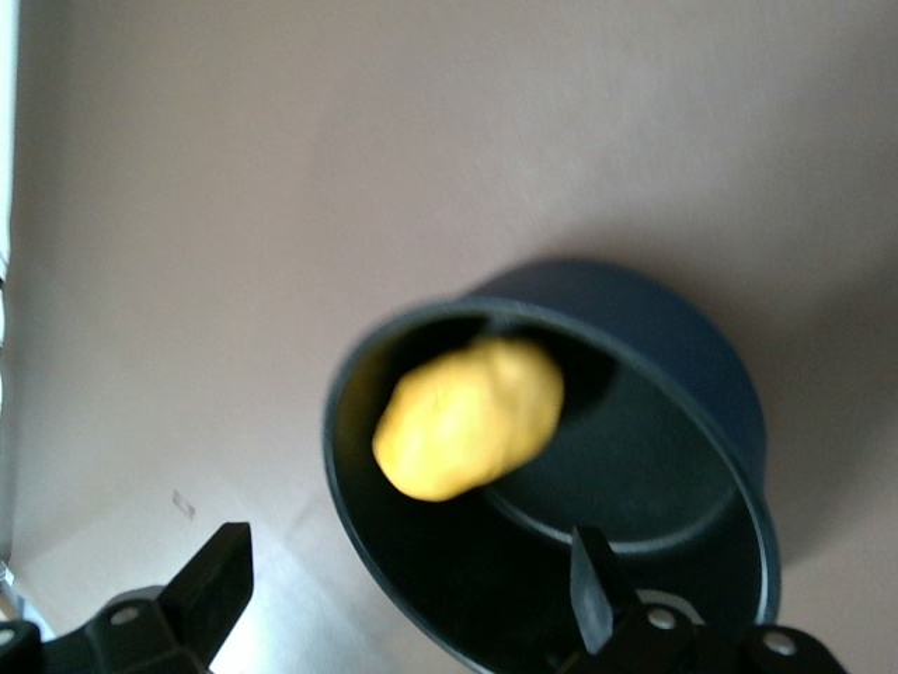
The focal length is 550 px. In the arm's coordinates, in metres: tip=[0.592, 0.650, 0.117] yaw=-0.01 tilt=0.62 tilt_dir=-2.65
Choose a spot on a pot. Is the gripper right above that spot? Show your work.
Pot: at (674, 423)
Where the gripper would land: (508, 437)
Gap right in the picture ≈ 0.053 m
Gap up in the picture ≈ -0.005 m (measured parallel to the ground, though from here the point appears above the landing spot)
Picture right, in the arm's axes = (cos(yaw), sin(yaw)) = (cos(-0.01), sin(-0.01)) = (1.000, -0.010)
Picture up, in the arm's axes = (-sin(yaw), cos(yaw)) = (0.010, 1.000)
Move = gap right × picture right + gap up × picture up = 0.053 × (1.000, -0.010) + (-0.005) × (0.010, 1.000) = (0.053, -0.006) m
New position = tip + move = (0.592, 0.650) + (0.053, -0.006) = (0.645, 0.644) m
Length of the move = √(0.053² + (-0.006)²) = 0.053 m
Lined up (within 0.02 m)? 0.053 ≥ 0.02, so no
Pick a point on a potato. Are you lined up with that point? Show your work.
Potato: at (470, 416)
Where the gripper would land: (508, 437)
Gap right in the picture ≈ -0.013 m
Gap up in the picture ≈ 0.010 m
Picture right, in the arm's axes = (cos(yaw), sin(yaw)) = (cos(-0.01), sin(-0.01)) = (1.000, -0.010)
Picture up, in the arm's axes = (-sin(yaw), cos(yaw)) = (0.010, 1.000)
Move = gap right × picture right + gap up × picture up = -0.013 × (1.000, -0.010) + 0.010 × (0.010, 1.000) = (-0.013, 0.010) m
New position = tip + move = (0.592, 0.650) + (-0.013, 0.010) = (0.579, 0.660) m
Length of the move = √((-0.013)² + 0.010²) = 0.016 m
Lined up (within 0.02 m)? 0.016 < 0.02, so yes
